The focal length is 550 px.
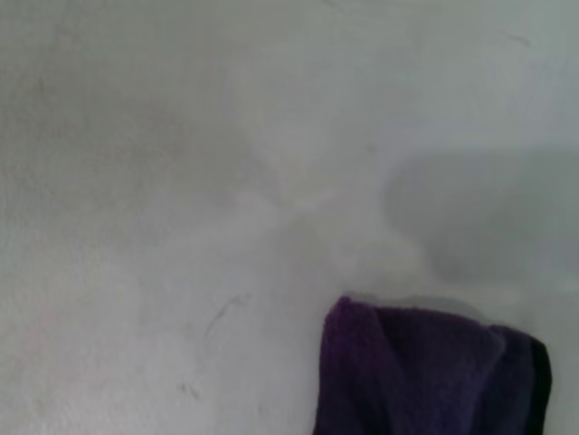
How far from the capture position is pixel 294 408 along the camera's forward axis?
0.701ft

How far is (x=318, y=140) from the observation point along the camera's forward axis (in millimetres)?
228

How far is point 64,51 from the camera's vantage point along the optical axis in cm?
22.1

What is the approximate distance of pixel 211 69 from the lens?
0.743 ft

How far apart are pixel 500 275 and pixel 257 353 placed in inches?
4.20

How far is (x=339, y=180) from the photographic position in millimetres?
228

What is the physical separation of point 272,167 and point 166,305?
69mm

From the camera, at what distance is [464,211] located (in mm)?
233

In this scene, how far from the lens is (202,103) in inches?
8.85

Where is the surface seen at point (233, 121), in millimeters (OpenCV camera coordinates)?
(-25, -40, 225)

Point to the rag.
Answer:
(426, 376)

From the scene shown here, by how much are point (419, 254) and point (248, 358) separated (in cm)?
8.2

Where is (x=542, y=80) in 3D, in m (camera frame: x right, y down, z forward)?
(0.109, -0.061, 0.244)

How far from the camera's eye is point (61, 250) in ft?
0.691

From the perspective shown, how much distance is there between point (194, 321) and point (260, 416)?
0.044 metres
